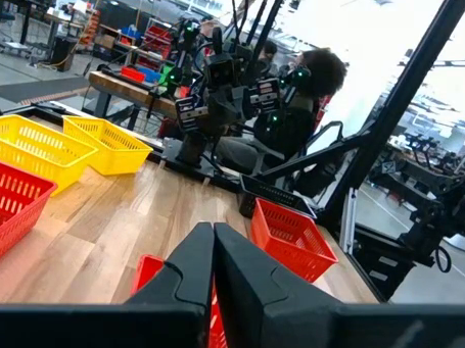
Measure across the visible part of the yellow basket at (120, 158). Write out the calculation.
Actual size ≈ 16.4 cm
Edges: (64, 121), (138, 168)
Size in pixels = √((138 − 64)² + (168 − 121)²) = 88 px
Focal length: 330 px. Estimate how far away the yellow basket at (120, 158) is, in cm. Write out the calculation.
Depth = focal length × actual size / size in pixels = 330 × 16.4 / 88 = 61.5 cm
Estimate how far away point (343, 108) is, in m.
4.507
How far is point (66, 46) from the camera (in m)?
4.794
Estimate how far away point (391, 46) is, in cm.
377.0
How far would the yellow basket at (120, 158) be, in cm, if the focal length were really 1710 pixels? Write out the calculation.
Depth = focal length × actual size / size in pixels = 1710 × 16.4 / 88 = 318.7 cm
